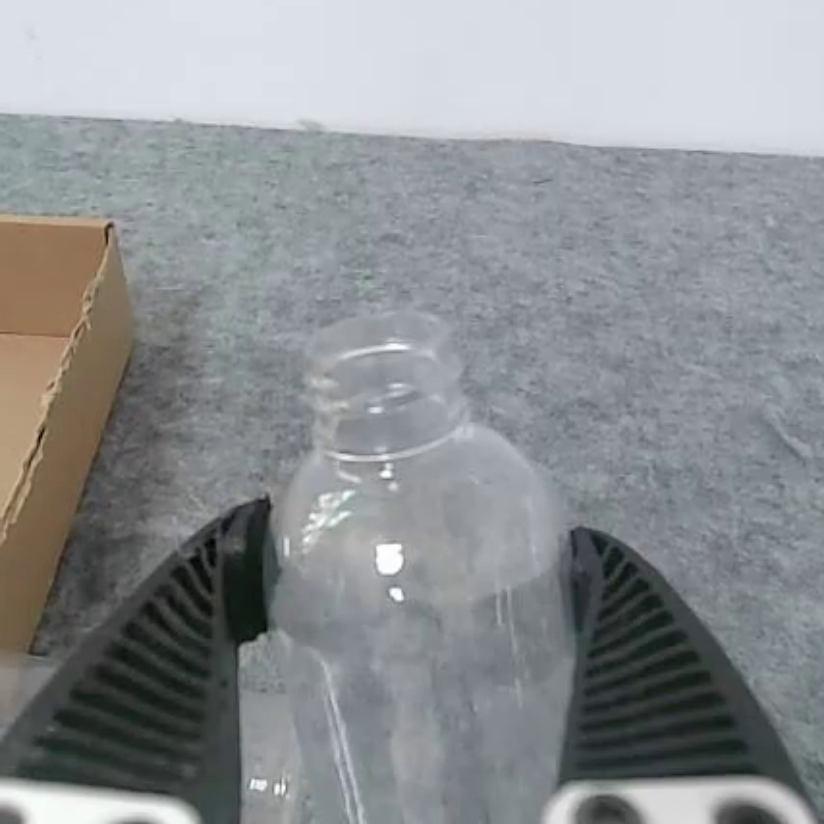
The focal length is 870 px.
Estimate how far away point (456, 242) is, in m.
0.396
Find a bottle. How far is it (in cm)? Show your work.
Pixel: (423, 597)
Opposite edges: (274, 567), (566, 567)
Size in the image = 566 − 274 = 292 px
Actual size ≈ 4.0 cm
Depth = focal length × actual size ÷ size in the image = 870 × 4.0 ÷ 292 = 11.9 cm
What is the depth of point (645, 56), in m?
0.441
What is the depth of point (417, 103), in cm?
45.6
